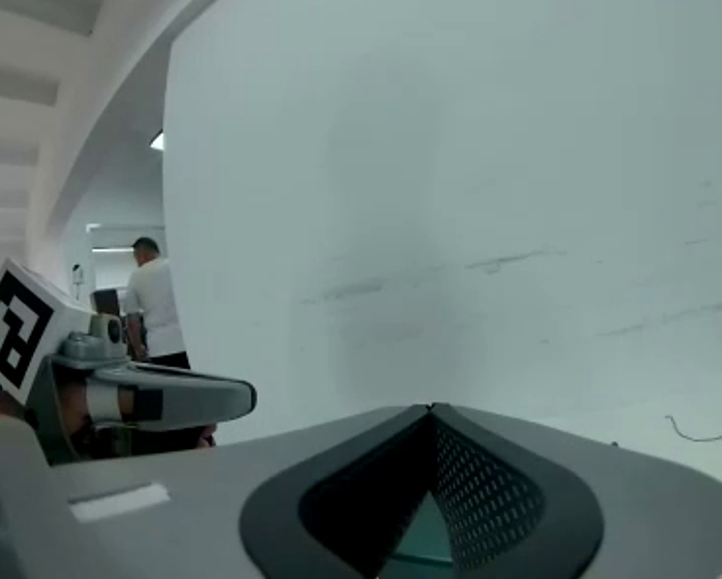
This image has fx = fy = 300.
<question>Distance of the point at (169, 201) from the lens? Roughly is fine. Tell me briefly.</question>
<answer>0.97 m.</answer>
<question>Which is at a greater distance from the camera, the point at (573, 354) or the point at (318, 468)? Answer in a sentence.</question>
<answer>The point at (573, 354) sits farther back.</answer>
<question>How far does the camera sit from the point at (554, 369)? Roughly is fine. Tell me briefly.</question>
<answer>About 0.42 m.</answer>
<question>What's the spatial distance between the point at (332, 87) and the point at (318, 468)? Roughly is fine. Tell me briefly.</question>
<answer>Best guess: 0.70 m.</answer>
